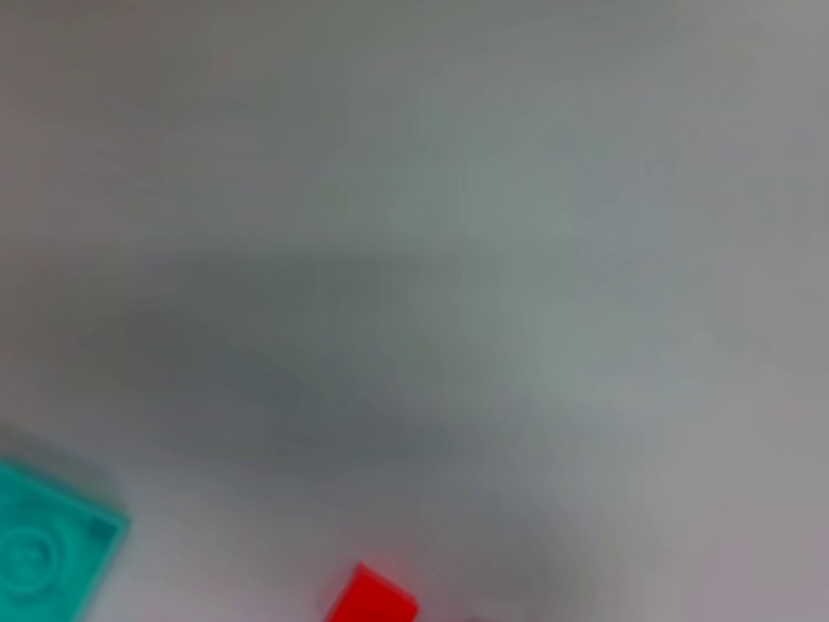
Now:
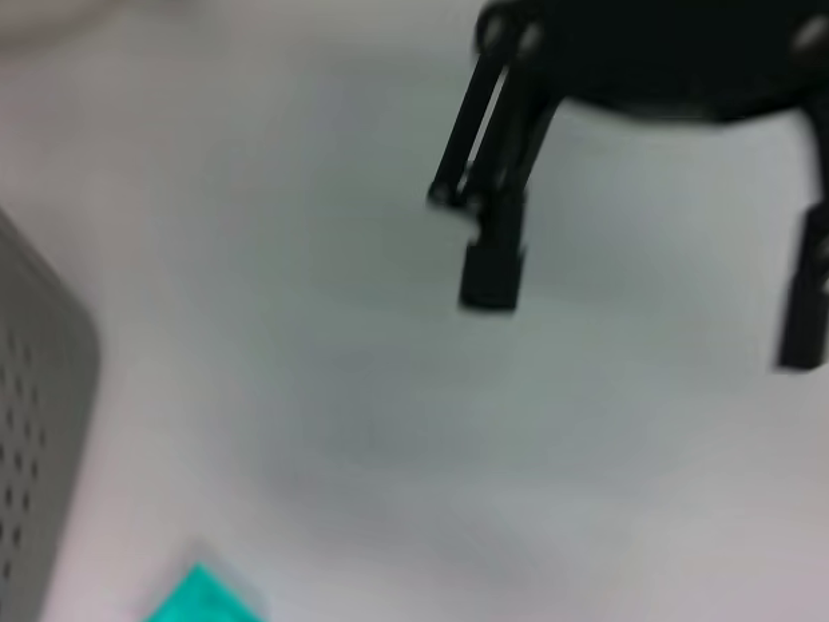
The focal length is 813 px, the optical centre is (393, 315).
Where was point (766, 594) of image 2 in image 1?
[780, 305]
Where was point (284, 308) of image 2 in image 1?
[12, 27]
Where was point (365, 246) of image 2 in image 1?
out of view
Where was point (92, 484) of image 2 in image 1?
out of view
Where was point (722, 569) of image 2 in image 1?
[721, 285]
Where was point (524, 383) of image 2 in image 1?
[418, 81]
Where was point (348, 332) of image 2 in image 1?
[129, 49]
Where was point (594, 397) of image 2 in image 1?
[521, 84]
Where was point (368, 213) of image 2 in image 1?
out of view
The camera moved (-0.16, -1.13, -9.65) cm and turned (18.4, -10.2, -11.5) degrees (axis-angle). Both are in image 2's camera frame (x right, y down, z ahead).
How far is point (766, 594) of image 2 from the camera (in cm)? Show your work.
Match in image 1: (780, 305)
Lens distortion: small
With the camera's turn undone = (780, 305) rotated by (-18.4, 10.2, 11.5) degrees = (977, 700)
Shift in x = 977 − 766 = 211 px
Pixels from centre = 977 − 393 = 584 px
Depth = (focal length × move right − pixels from centre × move ahead) / shift = (813 × (-0.16) − 584 × (-9.65)) / 211 = (-130.08 − (-5635.6)) / 211 = 5505.52 / 211 = 26.1 cm
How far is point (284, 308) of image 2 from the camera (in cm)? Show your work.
Match in image 1: (12, 27)
Lens distortion: small
With the camera's turn undone = (12, 27) rotated by (-18.4, 10.2, 11.5) degrees = (227, 259)
Shift in x = 227 − 284 = -57 px
Pixels from centre = 227 − 393 = -166 px
Depth = (focal length × move right − pixels from centre × move ahead) / shift = (813 × (-0.16) − (-166) × (-9.65)) / (-57) = (-130.08 − 1601.9) / (-57) = -1731.98 / (-57) = 30.4 cm
